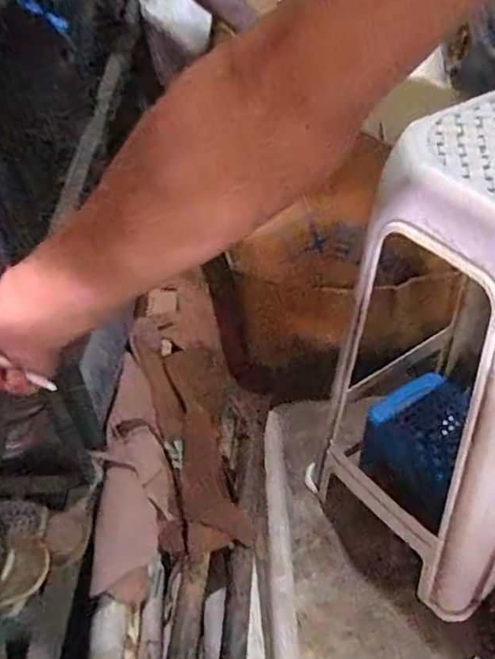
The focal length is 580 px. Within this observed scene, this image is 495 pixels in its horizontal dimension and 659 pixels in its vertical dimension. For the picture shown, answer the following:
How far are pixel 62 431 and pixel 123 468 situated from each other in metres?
0.097

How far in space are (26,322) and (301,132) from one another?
242 millimetres

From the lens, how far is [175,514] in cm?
75.1

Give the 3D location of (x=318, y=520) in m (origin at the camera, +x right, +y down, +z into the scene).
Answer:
(0.122, 0.332, 0.939)

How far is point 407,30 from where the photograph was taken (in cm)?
27.9

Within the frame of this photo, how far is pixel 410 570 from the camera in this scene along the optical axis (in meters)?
0.841

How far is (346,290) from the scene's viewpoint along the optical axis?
38.86 inches

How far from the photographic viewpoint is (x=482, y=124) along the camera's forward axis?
615 millimetres

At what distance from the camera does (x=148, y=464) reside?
0.782 metres

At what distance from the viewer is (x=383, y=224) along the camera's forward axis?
617mm

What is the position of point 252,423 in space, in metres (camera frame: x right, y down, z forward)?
(0.014, 0.163, 0.943)

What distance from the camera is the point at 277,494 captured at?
3.202 feet

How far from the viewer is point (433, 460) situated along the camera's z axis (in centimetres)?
82.9

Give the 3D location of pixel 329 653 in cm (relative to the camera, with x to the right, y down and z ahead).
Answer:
(11.8, 48.4, 77.0)

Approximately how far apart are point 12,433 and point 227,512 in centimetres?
29.6
